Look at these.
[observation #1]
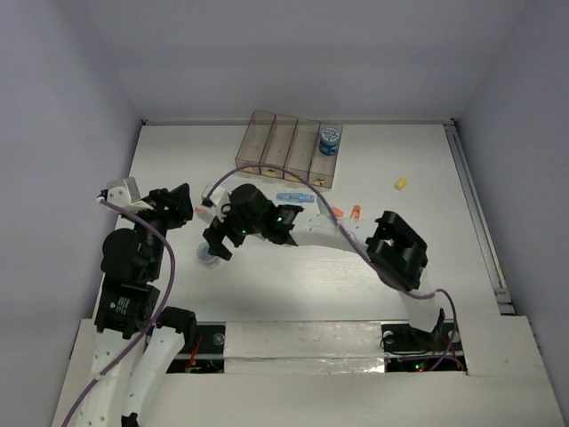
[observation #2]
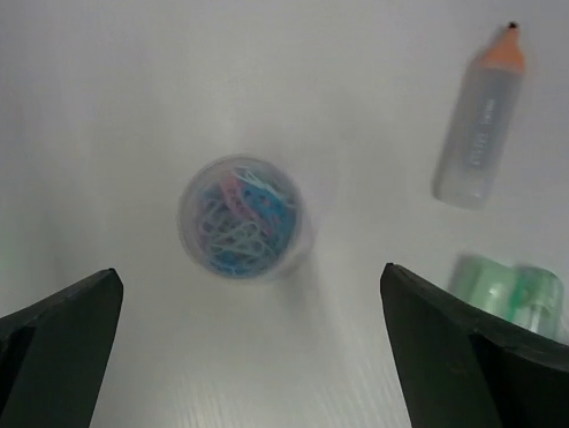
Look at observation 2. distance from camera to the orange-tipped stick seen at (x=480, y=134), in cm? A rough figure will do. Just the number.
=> 25
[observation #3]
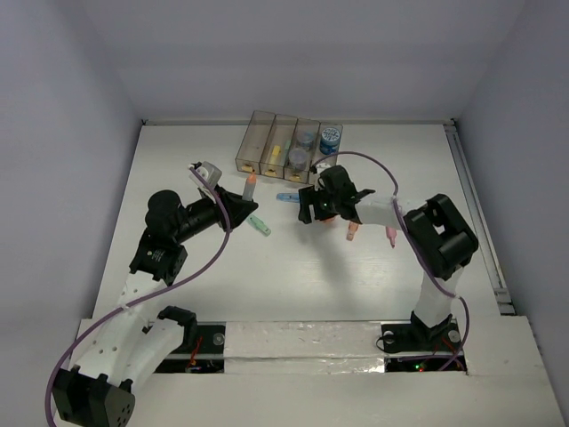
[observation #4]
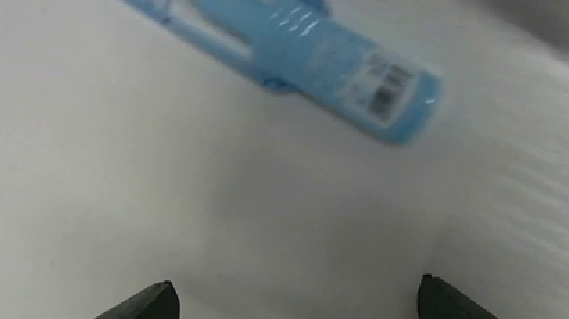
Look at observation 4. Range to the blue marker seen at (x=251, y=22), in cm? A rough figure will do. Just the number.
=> 14
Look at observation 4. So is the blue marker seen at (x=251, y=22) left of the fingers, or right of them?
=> left
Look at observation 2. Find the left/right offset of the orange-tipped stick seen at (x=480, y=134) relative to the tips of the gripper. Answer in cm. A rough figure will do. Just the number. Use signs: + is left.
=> -12
